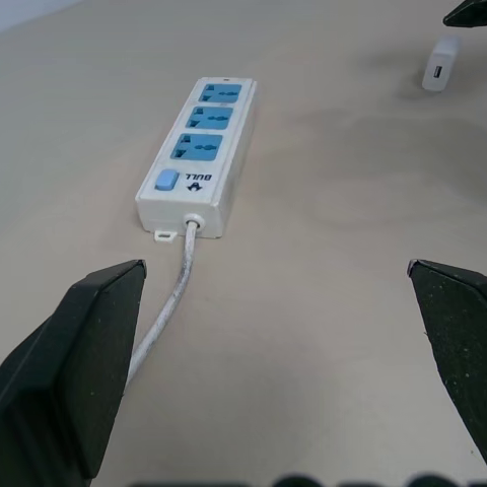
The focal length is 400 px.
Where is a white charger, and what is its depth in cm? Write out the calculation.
Pixel: (437, 73)
Edge pixels: (432, 90), (450, 34)
Size in pixels = sqrt((450 - 432)^2 + (90 - 34)^2) = 59 px
True size: about 5.9 cm
Depth = focal length * true size / size in pixels = 400 * 5.9 / 59 = 40.0 cm
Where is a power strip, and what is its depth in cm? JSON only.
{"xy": [190, 183], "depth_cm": 26.9}
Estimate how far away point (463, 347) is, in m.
0.08
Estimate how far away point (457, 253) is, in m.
0.26
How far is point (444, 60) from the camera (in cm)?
37.4
